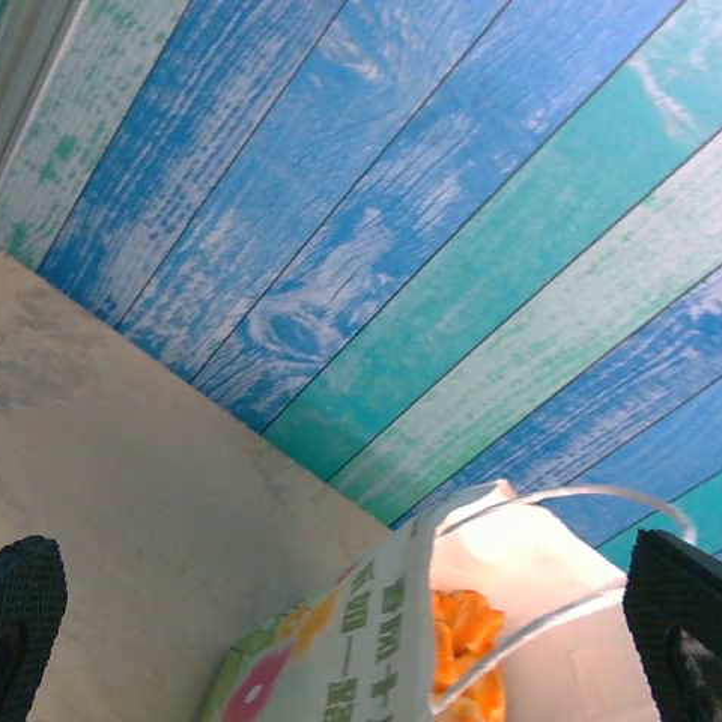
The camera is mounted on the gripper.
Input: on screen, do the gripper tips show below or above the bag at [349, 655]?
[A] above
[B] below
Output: A
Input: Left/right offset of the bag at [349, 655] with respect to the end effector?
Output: right by 0.1 inches
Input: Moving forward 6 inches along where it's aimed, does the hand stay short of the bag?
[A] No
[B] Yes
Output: A
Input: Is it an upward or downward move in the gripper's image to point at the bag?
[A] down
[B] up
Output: A
